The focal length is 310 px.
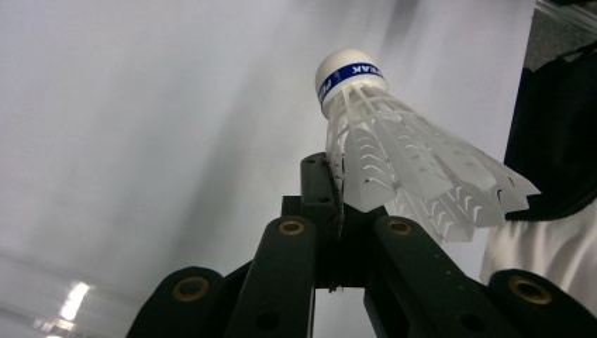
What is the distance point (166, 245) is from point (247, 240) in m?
0.06

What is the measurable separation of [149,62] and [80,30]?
0.191 ft

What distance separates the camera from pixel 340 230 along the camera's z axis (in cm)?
8.3

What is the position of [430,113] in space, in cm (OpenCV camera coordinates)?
(12.3, -5.1, 28.0)

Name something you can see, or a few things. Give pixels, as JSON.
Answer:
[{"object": "shuttlecock", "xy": [393, 162]}]

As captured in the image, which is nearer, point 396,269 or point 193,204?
point 396,269

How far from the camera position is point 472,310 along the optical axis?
0.05 meters

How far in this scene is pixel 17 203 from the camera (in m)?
0.21

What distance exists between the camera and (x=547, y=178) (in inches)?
11.09

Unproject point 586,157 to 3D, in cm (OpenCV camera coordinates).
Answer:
(25.5, -1.0, 26.7)

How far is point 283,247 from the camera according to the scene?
6.8 cm

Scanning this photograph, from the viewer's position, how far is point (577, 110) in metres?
0.29

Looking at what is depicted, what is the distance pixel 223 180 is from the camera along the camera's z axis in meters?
0.24

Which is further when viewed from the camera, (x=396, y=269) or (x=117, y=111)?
(x=117, y=111)

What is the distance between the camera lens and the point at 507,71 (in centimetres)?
30.3

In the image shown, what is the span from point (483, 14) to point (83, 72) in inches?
14.76

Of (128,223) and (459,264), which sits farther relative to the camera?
(459,264)

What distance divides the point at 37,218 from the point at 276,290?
23.8 cm
